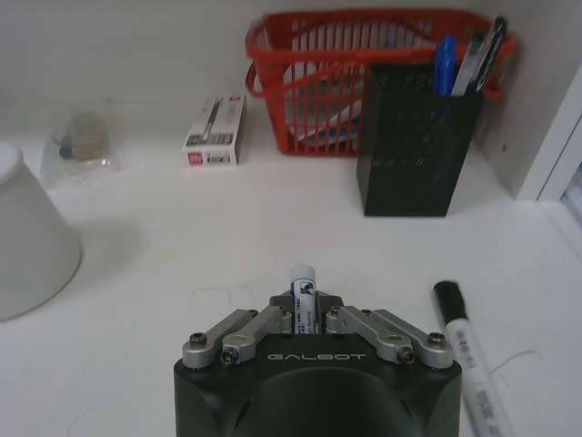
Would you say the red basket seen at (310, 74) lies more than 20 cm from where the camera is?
Yes
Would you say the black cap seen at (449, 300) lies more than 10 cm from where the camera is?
Yes
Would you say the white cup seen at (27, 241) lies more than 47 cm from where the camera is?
No
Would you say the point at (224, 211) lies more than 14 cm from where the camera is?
Yes
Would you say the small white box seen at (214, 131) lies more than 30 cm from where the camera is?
Yes
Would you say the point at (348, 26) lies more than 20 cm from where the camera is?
Yes
